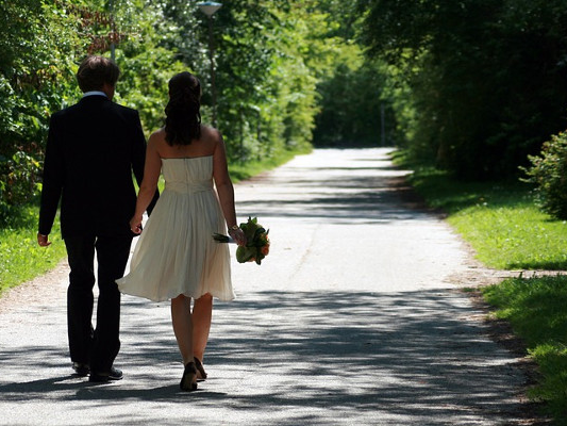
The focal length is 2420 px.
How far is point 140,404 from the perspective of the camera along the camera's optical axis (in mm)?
13384

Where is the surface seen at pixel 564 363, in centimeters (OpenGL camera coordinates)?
(178, -95, -1538)

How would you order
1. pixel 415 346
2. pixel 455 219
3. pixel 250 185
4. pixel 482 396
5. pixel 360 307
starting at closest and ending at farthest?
1. pixel 482 396
2. pixel 415 346
3. pixel 360 307
4. pixel 455 219
5. pixel 250 185

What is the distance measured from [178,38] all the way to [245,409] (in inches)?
2421

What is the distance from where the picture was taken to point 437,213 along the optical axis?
164 feet

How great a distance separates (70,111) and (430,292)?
10.6m

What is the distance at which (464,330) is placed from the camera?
1972 cm

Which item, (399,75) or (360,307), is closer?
(360,307)

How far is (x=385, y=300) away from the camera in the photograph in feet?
77.6

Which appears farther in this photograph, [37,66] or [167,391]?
[37,66]

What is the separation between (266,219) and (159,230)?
3141cm

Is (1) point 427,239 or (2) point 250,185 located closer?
(1) point 427,239

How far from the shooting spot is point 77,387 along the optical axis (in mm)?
14489

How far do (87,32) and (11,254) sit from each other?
1421cm

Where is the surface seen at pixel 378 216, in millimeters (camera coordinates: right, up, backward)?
(1873, -74, -47957)

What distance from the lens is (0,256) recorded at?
27986 millimetres

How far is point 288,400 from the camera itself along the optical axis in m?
13.7

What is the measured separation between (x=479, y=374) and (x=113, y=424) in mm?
3974

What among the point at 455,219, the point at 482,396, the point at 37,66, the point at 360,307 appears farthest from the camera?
the point at 455,219

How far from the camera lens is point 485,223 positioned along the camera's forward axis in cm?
4044

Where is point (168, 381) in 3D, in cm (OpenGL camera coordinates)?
(-71, -104, -1493)

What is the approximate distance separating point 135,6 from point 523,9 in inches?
410

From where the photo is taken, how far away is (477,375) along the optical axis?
1550cm
